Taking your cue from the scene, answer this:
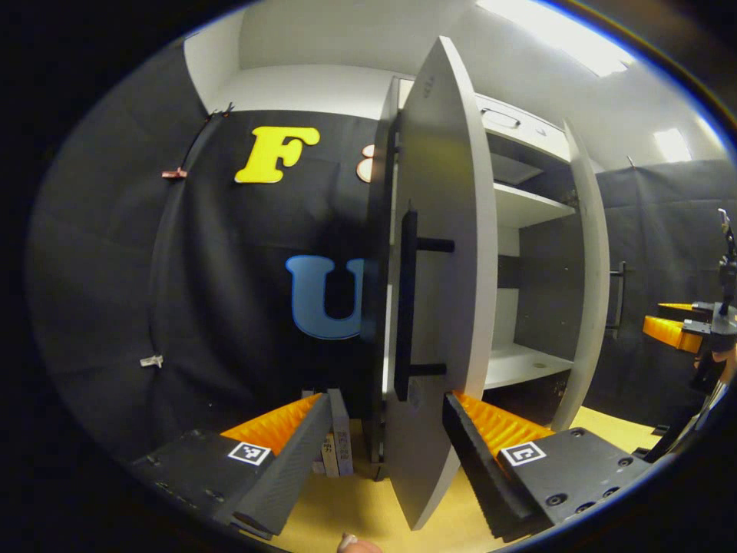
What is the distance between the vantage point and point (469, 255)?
0.140m

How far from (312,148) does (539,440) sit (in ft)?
3.362

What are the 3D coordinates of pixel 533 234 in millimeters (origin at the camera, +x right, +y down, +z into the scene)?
(523, -156, 648)

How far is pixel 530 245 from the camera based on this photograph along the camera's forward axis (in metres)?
0.663

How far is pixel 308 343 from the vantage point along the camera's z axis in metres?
0.812

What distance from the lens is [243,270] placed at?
75.5cm

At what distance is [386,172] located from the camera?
37.2 cm

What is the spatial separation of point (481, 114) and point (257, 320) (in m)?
0.950

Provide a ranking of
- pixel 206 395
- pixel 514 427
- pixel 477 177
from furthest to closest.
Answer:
pixel 206 395 > pixel 477 177 > pixel 514 427

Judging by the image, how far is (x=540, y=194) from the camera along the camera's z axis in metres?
0.585

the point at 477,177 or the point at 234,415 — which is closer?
the point at 477,177

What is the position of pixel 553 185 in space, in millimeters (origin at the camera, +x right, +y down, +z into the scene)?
(529, -308, 520)

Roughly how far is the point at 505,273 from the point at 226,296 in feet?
3.047

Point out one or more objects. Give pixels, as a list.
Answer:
- wooden tabletop (359, 506)

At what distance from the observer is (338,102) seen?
2.792ft

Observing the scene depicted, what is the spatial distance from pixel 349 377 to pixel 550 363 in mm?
676

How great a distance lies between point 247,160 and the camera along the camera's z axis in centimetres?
74.2
